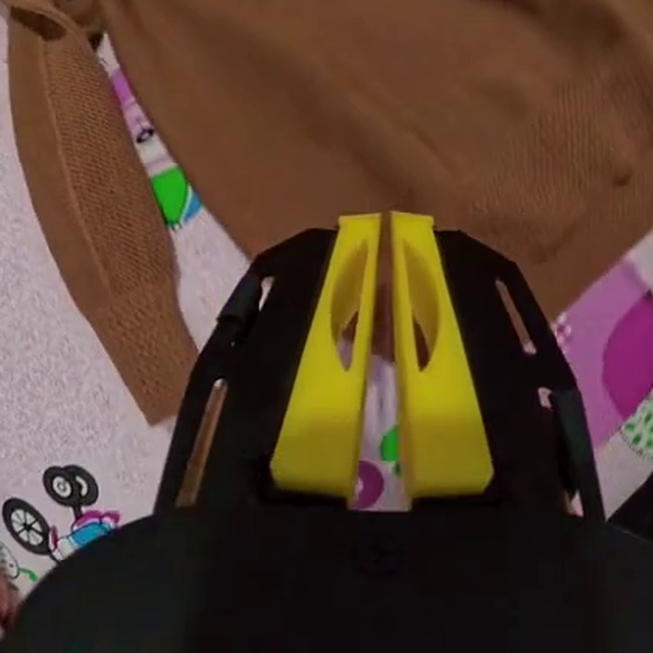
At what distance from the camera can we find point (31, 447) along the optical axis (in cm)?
30.9

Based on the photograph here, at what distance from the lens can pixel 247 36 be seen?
0.24 m

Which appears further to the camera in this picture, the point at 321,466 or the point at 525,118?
the point at 525,118

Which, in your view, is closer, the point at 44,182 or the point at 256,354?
the point at 256,354

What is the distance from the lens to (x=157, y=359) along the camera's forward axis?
26.9 cm

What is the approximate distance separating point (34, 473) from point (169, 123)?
0.965ft

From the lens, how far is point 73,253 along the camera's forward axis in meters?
0.26

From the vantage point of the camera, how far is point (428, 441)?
0.07 meters

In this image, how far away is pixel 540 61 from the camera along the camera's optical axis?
231 mm

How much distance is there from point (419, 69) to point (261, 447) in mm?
256

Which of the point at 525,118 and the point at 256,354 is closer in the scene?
the point at 256,354

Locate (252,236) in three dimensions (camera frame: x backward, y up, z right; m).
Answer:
(-0.262, 0.054, -0.046)

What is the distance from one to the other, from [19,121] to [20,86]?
2.9 cm

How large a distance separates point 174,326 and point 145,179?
0.317 ft

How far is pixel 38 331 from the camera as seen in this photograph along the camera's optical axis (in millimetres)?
293

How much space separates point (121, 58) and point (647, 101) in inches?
14.95

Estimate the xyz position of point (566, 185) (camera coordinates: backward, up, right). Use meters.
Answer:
(-0.243, 0.085, 0.155)

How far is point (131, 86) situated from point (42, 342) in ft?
0.64

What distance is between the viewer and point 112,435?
0.981ft

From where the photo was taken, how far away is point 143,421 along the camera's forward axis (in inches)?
11.60

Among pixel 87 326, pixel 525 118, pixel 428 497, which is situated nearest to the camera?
pixel 428 497

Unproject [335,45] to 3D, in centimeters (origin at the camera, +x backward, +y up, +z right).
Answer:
(-24.1, 17.8, 0.3)

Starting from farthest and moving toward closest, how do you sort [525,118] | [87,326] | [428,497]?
[87,326], [525,118], [428,497]
